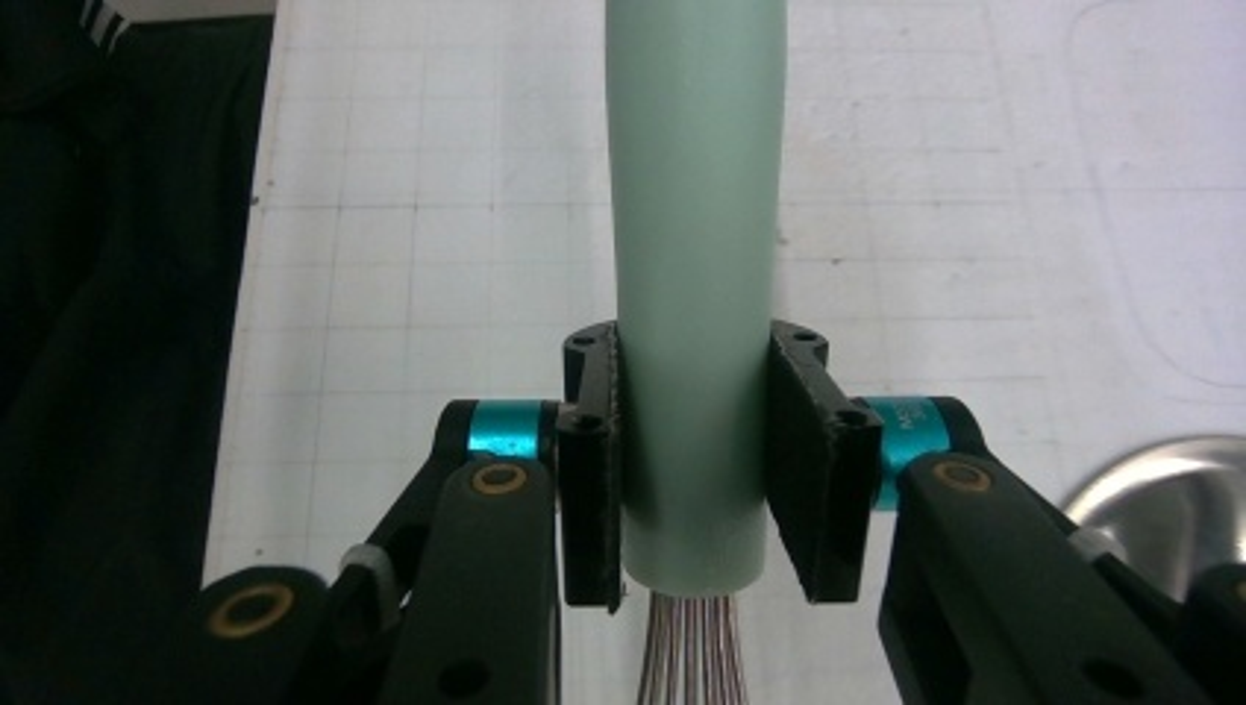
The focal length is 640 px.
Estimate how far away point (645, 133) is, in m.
0.08
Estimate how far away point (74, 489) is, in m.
0.27
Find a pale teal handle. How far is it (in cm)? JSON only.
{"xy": [694, 51], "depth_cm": 7.5}
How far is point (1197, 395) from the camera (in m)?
0.19
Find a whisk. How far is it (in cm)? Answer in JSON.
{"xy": [694, 668], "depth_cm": 8.7}
